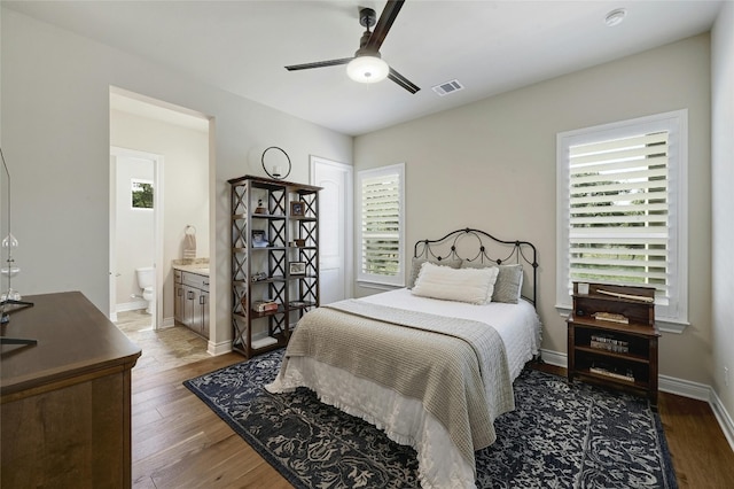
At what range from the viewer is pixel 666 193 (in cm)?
266

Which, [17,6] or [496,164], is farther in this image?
[496,164]

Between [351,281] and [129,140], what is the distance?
3.66m

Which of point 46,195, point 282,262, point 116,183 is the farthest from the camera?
point 116,183

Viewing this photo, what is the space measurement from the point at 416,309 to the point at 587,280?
172 cm

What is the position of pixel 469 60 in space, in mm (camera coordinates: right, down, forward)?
(941, -1687, 2922)

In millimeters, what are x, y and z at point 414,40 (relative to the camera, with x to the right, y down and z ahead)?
(393, -1679, 2629)

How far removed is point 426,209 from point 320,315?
2278 millimetres

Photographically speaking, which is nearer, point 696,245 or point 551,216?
point 696,245

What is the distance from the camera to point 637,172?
2775 millimetres

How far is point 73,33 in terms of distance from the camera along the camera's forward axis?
8.46 ft

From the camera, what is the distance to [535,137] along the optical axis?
3.36m

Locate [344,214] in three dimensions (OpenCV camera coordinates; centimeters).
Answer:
(-35, -48, 502)

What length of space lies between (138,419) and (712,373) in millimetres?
4313

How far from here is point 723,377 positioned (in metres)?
2.24

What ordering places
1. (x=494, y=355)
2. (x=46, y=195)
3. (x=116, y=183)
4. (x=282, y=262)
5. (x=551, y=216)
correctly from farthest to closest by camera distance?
(x=116, y=183), (x=282, y=262), (x=551, y=216), (x=46, y=195), (x=494, y=355)

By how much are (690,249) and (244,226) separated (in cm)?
413

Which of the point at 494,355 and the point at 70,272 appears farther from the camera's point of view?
the point at 70,272

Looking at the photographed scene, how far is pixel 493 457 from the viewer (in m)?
1.89

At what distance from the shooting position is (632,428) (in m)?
2.16

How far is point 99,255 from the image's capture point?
2730mm

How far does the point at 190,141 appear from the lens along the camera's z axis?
16.0 ft

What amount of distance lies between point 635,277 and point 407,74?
2.81 m
